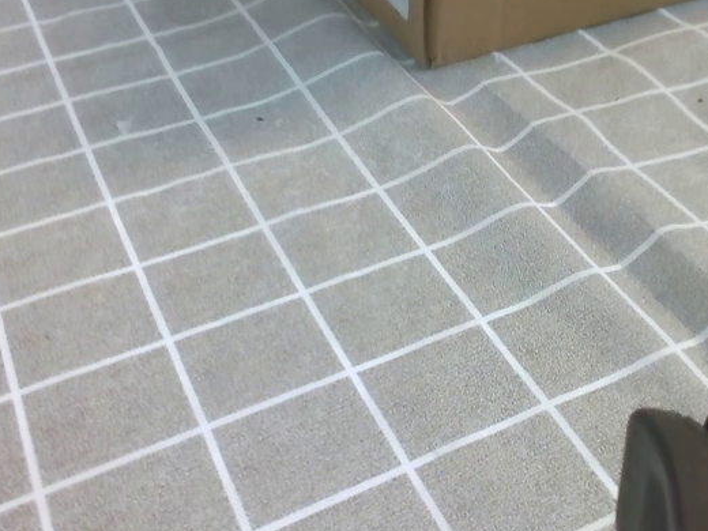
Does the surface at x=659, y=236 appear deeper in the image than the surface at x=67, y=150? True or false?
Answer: False
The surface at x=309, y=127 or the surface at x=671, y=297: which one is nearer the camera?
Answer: The surface at x=671, y=297
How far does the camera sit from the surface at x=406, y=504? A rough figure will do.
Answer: 22 cm
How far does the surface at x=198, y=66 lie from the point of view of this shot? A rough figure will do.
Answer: 39 cm
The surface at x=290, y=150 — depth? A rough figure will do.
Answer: 34 cm
